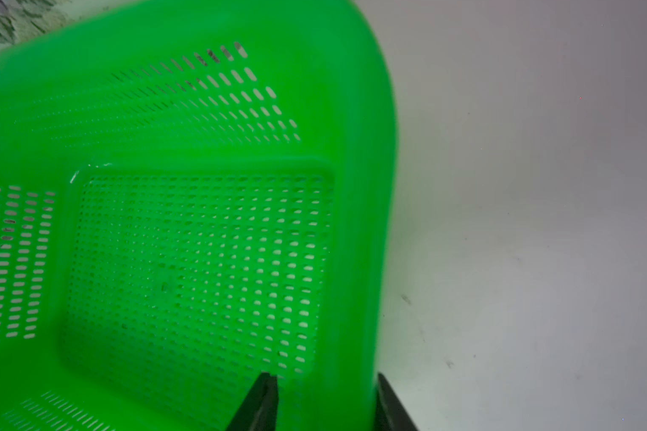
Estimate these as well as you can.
The green basket at <153, 167> lies ahead of the gripper tips, along the gripper axis, by 17.1 cm.
The lateral and vertical move bringing the gripper in line with the green basket at <153, 167> is 13.9 cm to the left and 2.2 cm up.
